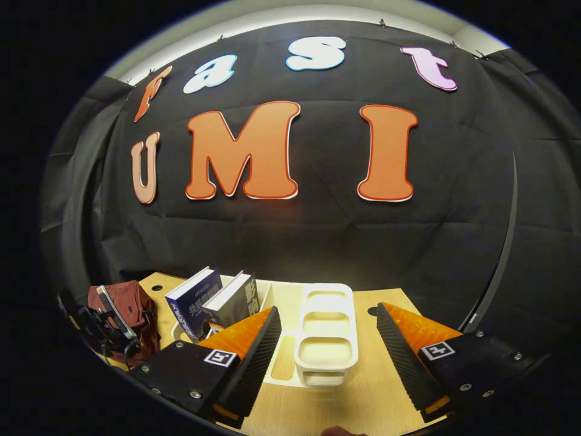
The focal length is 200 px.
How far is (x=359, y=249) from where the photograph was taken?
53.8 centimetres

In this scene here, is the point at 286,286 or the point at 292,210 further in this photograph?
the point at 292,210

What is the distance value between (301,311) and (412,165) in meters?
0.488

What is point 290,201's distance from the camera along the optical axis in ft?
1.662

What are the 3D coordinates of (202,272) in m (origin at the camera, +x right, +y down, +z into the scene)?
(-0.195, 0.130, 0.375)

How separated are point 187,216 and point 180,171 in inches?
6.51

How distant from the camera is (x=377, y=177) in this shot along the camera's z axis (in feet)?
1.489

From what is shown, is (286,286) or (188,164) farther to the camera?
(188,164)

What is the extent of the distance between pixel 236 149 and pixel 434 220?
61.8 cm

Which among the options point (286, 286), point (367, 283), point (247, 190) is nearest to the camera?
point (286, 286)

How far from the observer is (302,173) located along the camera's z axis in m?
0.480

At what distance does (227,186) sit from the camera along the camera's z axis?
0.516m

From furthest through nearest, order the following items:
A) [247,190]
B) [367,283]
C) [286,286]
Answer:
1. [367,283]
2. [247,190]
3. [286,286]

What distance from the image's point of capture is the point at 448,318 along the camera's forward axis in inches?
21.55

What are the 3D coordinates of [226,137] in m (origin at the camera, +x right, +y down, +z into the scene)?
(-0.186, -0.251, 0.481)

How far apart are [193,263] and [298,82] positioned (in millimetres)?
758

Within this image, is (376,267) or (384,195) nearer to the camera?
(384,195)

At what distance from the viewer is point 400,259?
53.7cm

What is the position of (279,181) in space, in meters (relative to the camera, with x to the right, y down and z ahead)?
(-0.029, -0.104, 0.491)

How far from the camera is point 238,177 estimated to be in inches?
19.80

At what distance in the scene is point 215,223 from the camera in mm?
567

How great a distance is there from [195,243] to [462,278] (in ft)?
3.295

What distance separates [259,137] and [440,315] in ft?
3.367
